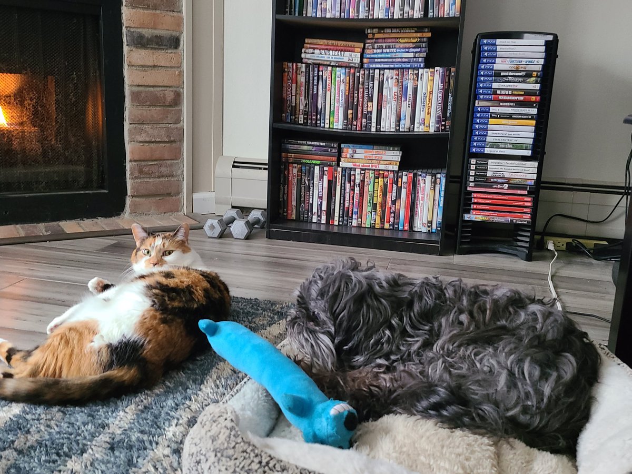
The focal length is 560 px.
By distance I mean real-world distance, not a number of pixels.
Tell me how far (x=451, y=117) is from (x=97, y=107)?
1.59 meters

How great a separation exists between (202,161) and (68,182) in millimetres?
638

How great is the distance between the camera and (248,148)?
288 cm

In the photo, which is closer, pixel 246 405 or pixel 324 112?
pixel 246 405

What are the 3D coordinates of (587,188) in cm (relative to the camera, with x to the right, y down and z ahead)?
(124, -22, 255)

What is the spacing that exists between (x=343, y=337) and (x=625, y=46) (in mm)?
2143

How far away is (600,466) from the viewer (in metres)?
0.81

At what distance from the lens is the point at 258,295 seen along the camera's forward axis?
5.78 feet

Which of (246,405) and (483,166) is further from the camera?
(483,166)

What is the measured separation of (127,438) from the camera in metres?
0.97

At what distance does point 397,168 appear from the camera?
247cm

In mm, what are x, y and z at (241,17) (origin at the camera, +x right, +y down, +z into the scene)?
(-366, -1079, 2736)

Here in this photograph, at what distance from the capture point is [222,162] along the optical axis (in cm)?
282

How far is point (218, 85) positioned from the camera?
279 cm

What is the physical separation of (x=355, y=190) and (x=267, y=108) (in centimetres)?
67

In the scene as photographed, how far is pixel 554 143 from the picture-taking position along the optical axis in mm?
2584

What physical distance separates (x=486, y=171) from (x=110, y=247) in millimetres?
1564

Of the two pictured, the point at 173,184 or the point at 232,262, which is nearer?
the point at 232,262

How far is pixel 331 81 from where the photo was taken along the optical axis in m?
2.44

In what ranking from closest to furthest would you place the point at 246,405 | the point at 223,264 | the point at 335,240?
the point at 246,405
the point at 223,264
the point at 335,240

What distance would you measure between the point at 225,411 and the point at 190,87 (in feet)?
7.07

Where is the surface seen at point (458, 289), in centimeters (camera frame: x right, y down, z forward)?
(29, 11, 115)

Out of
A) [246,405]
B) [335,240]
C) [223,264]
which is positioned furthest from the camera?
[335,240]
